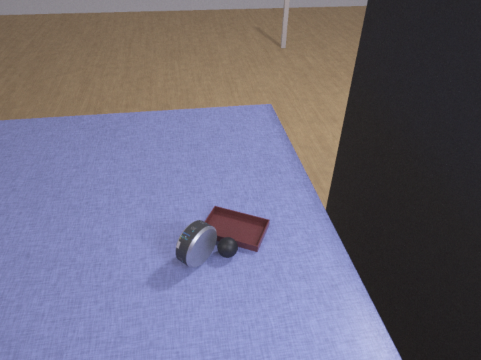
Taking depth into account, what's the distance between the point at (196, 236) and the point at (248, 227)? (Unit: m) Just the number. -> 0.164
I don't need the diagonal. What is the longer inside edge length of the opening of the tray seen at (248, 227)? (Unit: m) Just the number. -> 0.121
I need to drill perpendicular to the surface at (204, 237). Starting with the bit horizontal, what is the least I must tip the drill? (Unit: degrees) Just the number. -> 1
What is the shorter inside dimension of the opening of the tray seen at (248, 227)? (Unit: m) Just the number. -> 0.078
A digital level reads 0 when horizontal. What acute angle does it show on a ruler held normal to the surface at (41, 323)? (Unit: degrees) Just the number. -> 90
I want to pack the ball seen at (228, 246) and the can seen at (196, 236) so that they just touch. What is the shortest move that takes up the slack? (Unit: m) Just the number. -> 0.004
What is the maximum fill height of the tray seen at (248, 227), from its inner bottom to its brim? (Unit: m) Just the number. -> 0.014
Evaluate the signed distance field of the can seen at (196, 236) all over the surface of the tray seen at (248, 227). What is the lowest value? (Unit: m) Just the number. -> 0.018
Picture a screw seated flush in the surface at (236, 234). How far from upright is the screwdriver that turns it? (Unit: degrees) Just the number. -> 0
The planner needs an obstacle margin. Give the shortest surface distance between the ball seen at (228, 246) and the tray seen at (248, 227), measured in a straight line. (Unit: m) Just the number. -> 0.006
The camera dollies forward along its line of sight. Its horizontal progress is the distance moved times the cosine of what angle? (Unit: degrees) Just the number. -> 37
